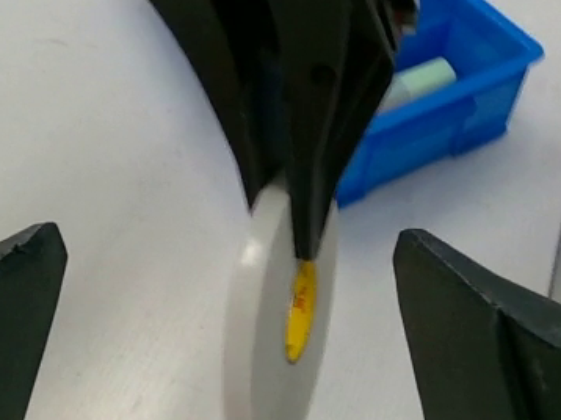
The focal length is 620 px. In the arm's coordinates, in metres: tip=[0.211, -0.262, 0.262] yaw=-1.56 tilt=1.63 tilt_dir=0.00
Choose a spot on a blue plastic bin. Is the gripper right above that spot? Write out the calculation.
Blue plastic bin: at (472, 88)
Where the gripper would land: (239, 334)
Gap right in the picture ≈ 0.150 m
Gap up in the picture ≈ 0.238 m
Picture right, in the arm's axes = (cos(yaw), sin(yaw)) = (cos(-1.56), sin(-1.56)) = (0.011, -1.000)
Picture up, in the arm's axes = (-sin(yaw), cos(yaw)) = (1.000, 0.011)
Move = gap right × picture right + gap up × picture up = 0.150 × (0.011, -1.000) + 0.238 × (1.000, 0.011) = (0.240, -0.147) m
Goal = tip + move = (0.211, -0.262) + (0.240, -0.147) = (0.451, -0.409) m
Distance to move = √(0.240² + (-0.147)²) = 0.281 m
Lined up (within 0.02 m)? 0.281 ≥ 0.02, so no
